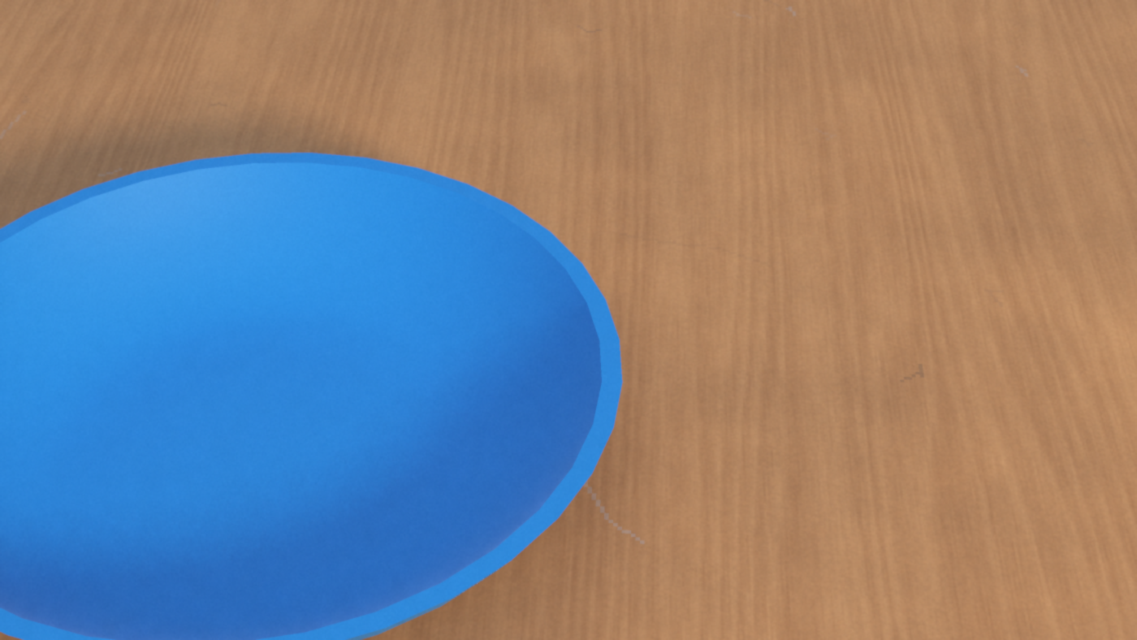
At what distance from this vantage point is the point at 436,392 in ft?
0.93

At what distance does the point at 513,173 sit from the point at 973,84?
0.320 feet

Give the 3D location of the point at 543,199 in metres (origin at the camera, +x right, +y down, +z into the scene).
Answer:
(-0.005, -0.022, 0.331)

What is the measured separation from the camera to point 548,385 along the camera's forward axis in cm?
27.3

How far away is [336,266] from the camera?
0.988ft

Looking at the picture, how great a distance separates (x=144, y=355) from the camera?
0.29m

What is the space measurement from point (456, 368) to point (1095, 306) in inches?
4.35

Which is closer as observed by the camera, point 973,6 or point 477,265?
point 477,265

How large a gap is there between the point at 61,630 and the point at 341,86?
0.16m

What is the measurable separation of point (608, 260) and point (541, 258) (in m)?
0.03

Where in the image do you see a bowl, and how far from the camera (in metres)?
(284, 399), 0.282 metres

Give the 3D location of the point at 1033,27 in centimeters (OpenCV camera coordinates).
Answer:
(9.9, -6.2, 37.9)

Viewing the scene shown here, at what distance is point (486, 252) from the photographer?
293 mm

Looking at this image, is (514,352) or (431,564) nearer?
(431,564)

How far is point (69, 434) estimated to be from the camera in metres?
0.28

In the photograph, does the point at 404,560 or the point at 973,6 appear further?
the point at 973,6

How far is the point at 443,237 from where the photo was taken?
0.30m

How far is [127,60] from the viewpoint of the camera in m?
0.37
